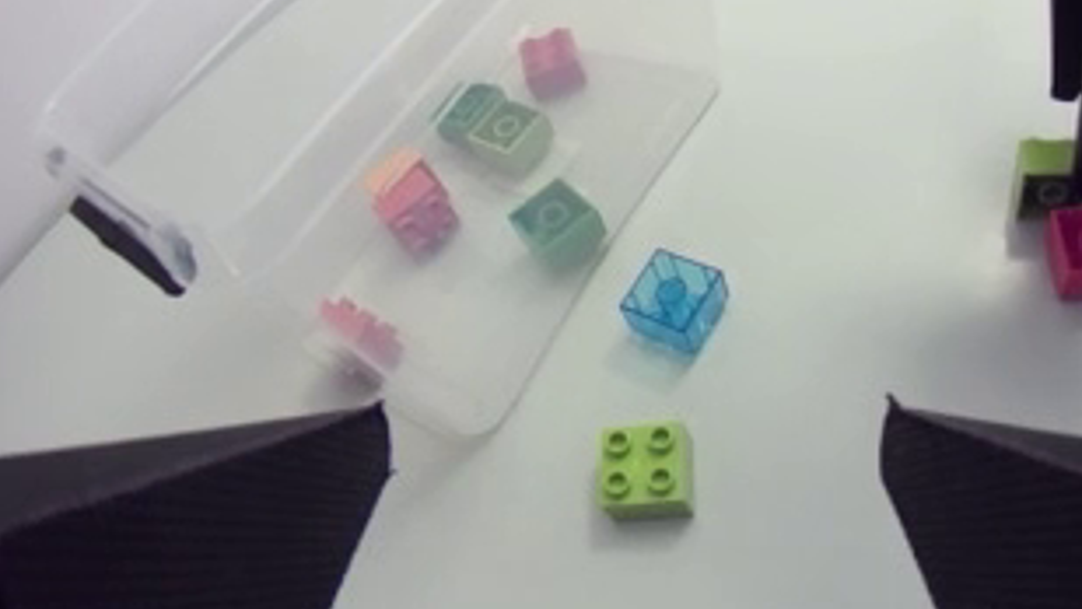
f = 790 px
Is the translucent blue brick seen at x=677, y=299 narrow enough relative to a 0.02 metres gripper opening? No.
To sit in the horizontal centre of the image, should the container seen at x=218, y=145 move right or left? Right.
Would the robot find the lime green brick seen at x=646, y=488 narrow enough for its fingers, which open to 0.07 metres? Yes.
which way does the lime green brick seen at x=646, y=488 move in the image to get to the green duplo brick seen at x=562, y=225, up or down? Up.
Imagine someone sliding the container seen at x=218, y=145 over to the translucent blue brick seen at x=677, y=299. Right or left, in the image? Right.
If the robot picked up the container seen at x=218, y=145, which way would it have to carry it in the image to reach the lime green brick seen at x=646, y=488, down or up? Down.
